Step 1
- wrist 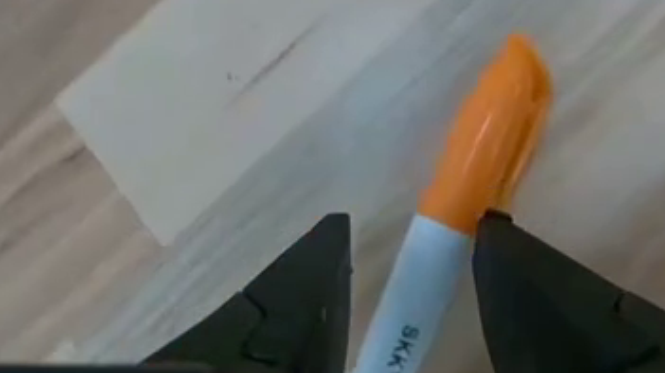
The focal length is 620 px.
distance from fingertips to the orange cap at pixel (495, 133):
2.6 centimetres.
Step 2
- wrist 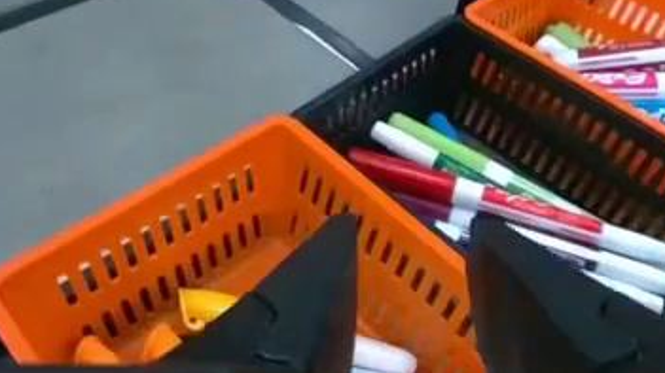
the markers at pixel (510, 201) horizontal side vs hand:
Right.
